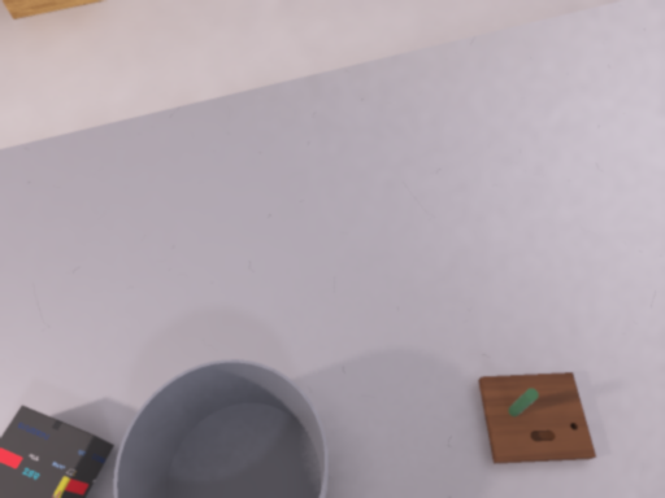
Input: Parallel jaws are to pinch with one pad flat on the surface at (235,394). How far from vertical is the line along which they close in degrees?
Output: 83°
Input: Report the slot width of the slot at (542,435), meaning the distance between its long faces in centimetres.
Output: 0.7 centimetres
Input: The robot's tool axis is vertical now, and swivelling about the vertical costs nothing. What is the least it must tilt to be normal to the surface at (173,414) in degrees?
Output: 86°
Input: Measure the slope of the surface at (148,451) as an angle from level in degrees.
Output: 86°
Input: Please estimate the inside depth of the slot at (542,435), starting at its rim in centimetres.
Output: 0.5 centimetres
